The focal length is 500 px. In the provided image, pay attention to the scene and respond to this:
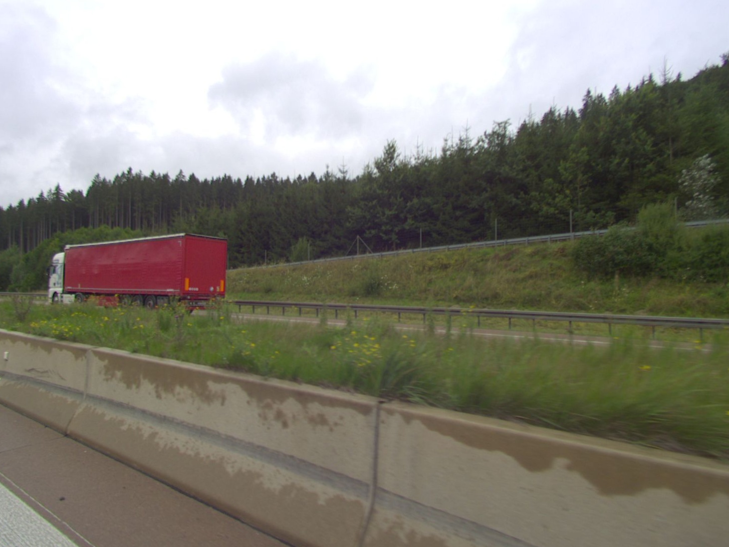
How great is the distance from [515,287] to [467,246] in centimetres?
767

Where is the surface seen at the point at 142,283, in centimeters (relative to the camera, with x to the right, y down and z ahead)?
(-1164, 51, 2525)

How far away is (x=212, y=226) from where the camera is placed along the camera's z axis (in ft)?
195

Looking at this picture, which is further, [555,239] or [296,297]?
[296,297]

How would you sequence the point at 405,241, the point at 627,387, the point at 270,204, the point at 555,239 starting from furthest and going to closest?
the point at 270,204 → the point at 405,241 → the point at 555,239 → the point at 627,387

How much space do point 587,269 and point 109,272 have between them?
1024 inches

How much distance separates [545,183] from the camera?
120 ft

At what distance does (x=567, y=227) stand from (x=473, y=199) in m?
7.34

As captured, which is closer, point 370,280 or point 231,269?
point 231,269

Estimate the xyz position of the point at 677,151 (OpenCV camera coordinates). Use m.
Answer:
(21.34, -8.11, 36.03)

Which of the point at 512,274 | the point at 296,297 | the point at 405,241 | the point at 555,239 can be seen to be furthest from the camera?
the point at 405,241

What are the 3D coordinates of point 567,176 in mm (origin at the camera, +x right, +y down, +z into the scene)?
(14115, -6609, 36091)

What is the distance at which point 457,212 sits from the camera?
41.5 metres

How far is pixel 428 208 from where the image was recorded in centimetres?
4190

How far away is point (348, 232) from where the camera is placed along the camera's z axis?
4672 centimetres

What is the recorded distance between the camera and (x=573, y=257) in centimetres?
2728

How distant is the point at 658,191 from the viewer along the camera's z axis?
3374 centimetres

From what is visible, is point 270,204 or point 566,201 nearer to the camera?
point 566,201

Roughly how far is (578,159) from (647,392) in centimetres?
3686

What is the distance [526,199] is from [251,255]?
23.7 meters

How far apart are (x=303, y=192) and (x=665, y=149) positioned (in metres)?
33.7

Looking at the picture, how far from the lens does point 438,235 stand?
139ft

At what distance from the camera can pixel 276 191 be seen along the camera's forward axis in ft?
180
